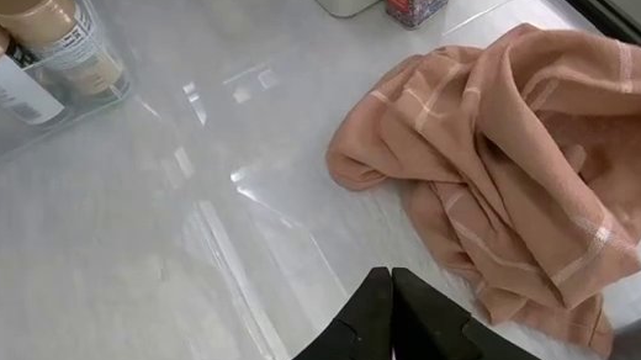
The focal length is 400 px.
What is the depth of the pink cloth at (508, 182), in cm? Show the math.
Actual size ≈ 19.4 cm
Edges: (454, 273), (597, 35)
Size in the image = √((597 − 454)² + (273 − 35)²) = 278 px
Distance from the camera = focal length × actual size ÷ size in the image = 400 × 19.4 ÷ 278 = 27.9 cm
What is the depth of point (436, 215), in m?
0.341
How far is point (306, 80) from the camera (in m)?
0.427
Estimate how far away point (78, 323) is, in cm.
34.3
